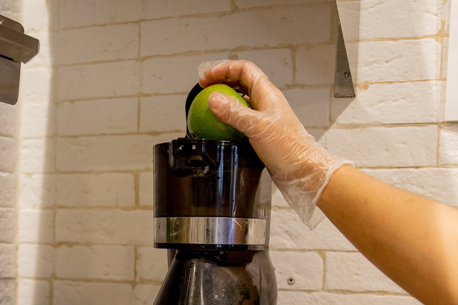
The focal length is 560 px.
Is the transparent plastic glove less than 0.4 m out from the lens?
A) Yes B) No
B
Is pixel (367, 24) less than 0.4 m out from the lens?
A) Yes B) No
B
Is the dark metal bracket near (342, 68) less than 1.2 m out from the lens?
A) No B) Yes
B
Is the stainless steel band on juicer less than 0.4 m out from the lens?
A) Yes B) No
B
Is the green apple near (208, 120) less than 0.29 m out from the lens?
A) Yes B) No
B
